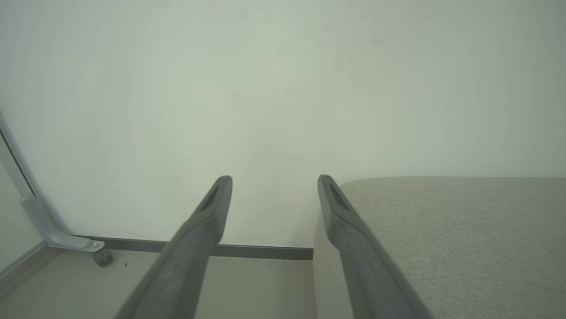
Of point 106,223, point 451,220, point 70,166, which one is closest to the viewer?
point 451,220

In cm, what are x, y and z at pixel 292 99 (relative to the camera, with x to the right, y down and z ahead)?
(1.9, -17.1, 47.7)

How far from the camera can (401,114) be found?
47.2 centimetres

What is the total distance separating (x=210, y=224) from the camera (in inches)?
3.34

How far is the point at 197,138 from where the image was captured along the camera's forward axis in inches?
21.23

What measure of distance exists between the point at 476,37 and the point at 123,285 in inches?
41.48

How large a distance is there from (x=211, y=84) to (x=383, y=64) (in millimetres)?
365

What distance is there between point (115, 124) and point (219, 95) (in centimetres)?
29.5

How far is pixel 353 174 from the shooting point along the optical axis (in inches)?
21.58

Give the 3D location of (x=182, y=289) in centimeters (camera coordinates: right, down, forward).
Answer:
(-3.0, 3.4, 6.4)

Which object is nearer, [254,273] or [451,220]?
[451,220]

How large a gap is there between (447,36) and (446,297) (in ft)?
1.493

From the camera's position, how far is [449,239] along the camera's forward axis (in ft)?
0.924

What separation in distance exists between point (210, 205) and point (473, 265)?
0.308 meters

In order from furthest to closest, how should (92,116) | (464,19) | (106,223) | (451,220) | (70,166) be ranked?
1. (106,223)
2. (70,166)
3. (92,116)
4. (464,19)
5. (451,220)

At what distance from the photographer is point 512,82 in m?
0.418

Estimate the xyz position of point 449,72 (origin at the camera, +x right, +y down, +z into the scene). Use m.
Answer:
(0.338, -0.210, 0.427)

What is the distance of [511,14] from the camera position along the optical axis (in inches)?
14.39

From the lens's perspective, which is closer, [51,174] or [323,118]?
[323,118]

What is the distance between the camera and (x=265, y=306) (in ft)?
1.865

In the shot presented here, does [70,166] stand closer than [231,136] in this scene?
No

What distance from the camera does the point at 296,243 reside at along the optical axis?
67.0cm

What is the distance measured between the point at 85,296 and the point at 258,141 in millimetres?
664
